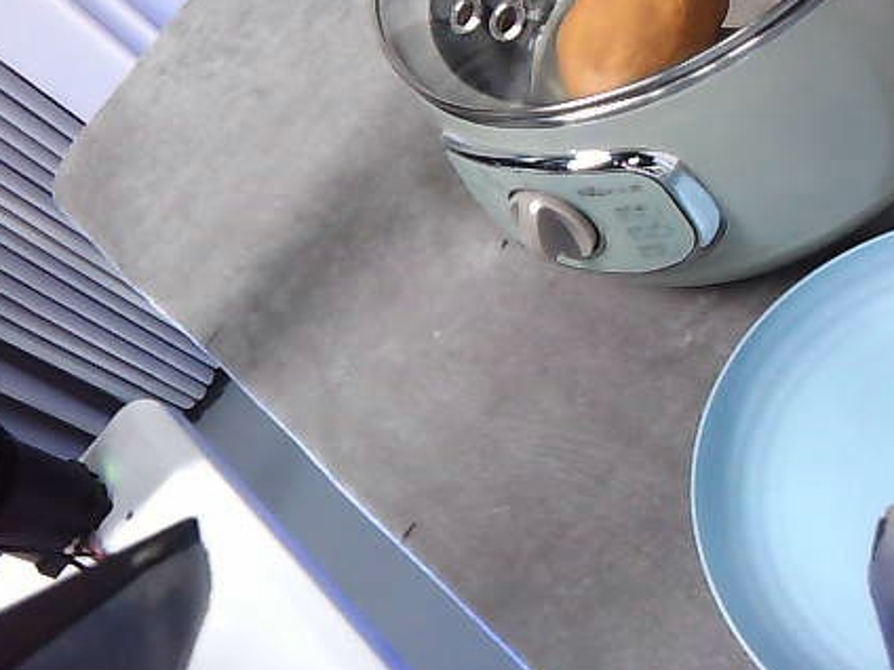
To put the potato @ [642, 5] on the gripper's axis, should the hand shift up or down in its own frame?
up
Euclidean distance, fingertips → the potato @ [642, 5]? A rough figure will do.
approximately 30 cm
